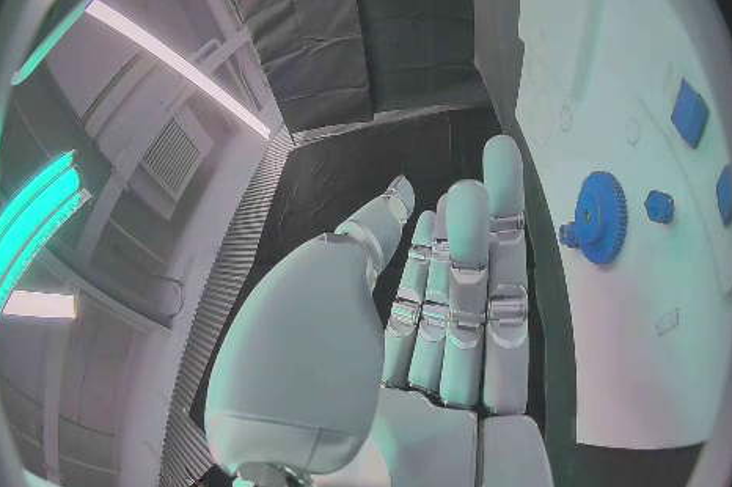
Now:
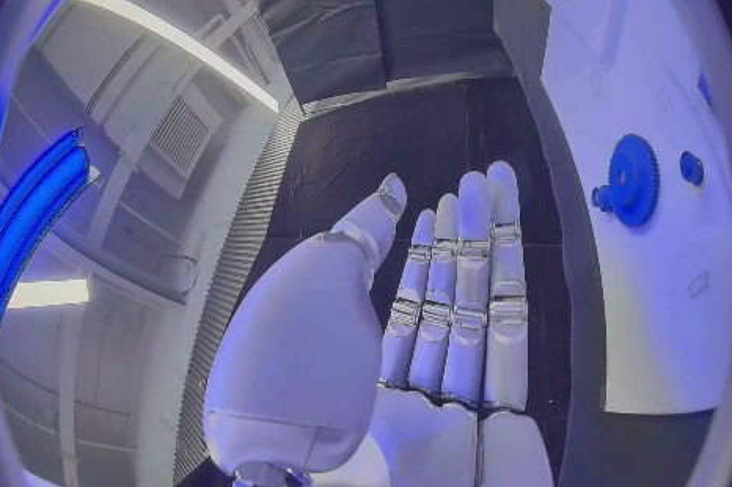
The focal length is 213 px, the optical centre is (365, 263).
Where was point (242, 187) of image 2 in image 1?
[231, 213]
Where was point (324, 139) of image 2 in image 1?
[312, 168]
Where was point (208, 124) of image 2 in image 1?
[199, 148]
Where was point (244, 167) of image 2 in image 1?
[233, 192]
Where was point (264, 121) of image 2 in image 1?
[255, 148]
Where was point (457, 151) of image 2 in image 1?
[440, 181]
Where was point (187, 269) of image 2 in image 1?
[174, 292]
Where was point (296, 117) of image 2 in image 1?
[285, 145]
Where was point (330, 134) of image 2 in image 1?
[318, 164]
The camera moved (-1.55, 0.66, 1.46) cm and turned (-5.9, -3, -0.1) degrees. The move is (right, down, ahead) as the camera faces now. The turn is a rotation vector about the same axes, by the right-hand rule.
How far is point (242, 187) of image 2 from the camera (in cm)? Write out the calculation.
Match in image 1: (231, 213)
Lens distortion: too large to triangulate
Depth by eye ≈ 149.8 cm
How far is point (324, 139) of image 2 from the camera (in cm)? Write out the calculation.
Match in image 1: (312, 168)
Lens distortion: too large to triangulate
Depth by eye ≈ 124.9 cm
